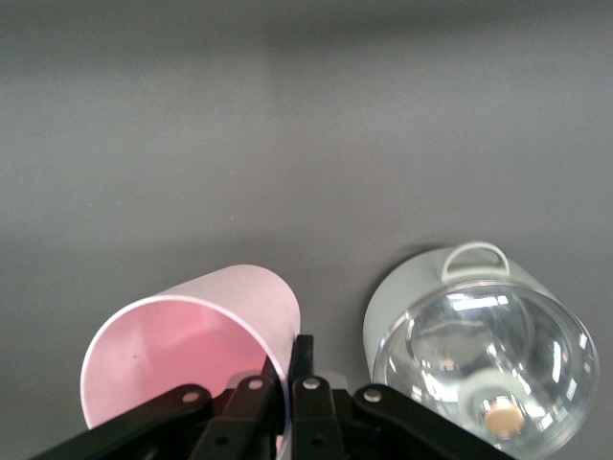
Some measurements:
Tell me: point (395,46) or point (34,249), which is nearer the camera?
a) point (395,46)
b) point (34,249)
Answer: a)
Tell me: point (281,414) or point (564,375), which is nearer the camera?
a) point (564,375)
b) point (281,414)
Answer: b)
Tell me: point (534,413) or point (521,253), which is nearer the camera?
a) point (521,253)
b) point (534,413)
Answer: b)
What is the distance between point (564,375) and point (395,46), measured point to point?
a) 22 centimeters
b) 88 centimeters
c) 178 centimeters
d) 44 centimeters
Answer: d)
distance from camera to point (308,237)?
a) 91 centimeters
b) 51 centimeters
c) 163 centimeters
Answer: b)
